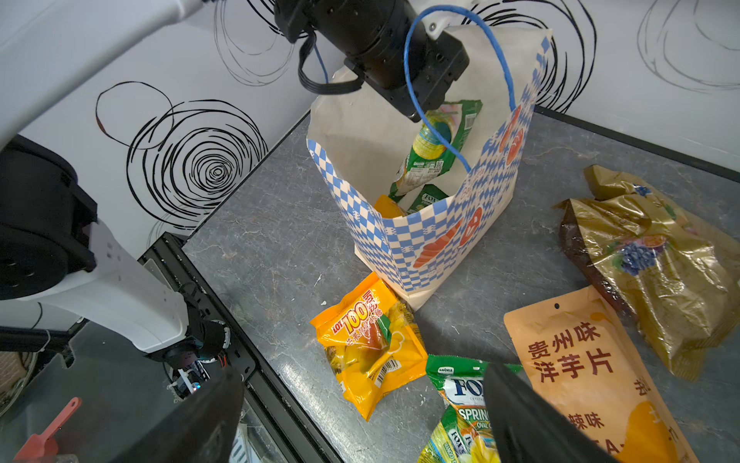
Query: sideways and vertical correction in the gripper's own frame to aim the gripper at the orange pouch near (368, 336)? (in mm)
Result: right by 13 millimetres, then down by 214 millimetres
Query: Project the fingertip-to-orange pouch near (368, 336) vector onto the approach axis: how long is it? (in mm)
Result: 211 millimetres
